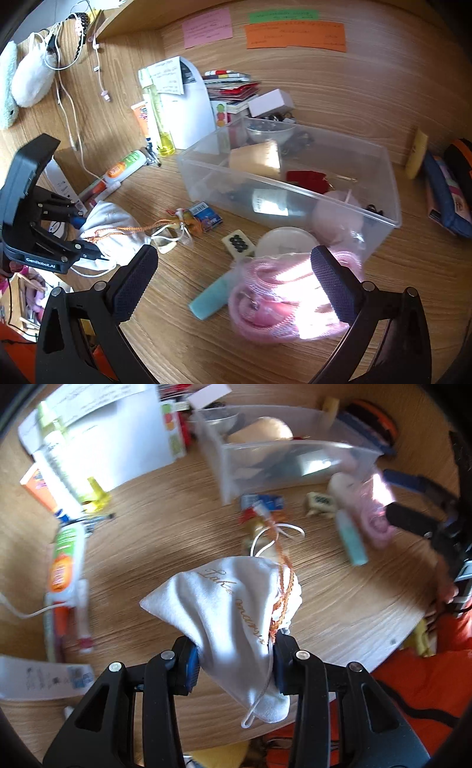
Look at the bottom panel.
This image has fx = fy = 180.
the white pouch at (227, 608) depth (from camera): 9.1 cm
sensor-to-point (333, 576) distance: 15.9 cm
3D distance between the white pouch at (227, 608) and point (193, 521): 12.9 cm
further back: point (151, 455) or point (282, 540): Point (151, 455)
camera depth of point (355, 530): 16.7 cm
point (289, 663) distance from viewpoint: 7.3 cm
distance from camera to point (193, 521): 18.8 cm
lens-to-point (198, 585) distance: 9.7 cm
